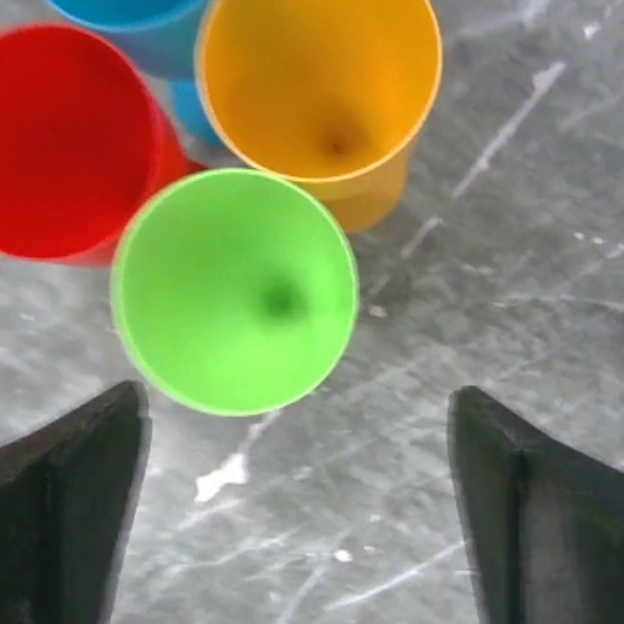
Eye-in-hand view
Operator: Approach-axis distance from fingertips to the yellow cup, please. [meters]
Robot: roughly 0.182 m
Operator: What's the left-right separation from the fingertips to the yellow cup (meters)?
Robot: right: 0.001 m
